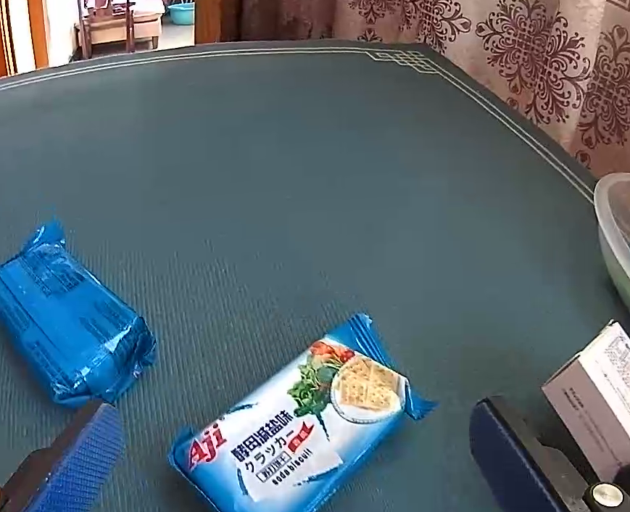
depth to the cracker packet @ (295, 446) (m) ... 0.13
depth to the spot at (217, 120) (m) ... 0.32
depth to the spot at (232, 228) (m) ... 0.24
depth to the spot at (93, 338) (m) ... 0.15
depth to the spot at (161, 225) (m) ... 0.23
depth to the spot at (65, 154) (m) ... 0.27
